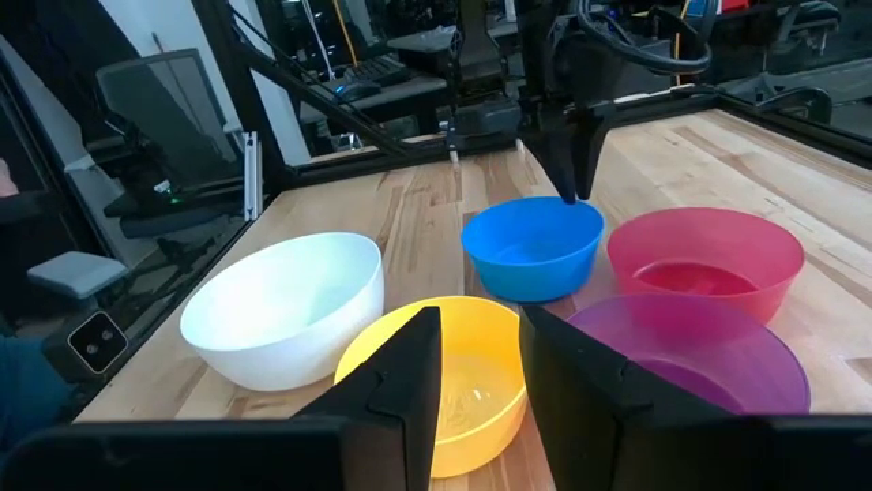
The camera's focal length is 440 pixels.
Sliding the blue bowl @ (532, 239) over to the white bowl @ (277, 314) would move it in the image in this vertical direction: down.
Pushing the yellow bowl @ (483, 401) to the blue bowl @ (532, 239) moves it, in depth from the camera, farther
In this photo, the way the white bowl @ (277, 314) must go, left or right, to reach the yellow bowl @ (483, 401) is right.
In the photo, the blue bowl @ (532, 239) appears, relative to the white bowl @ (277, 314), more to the right.
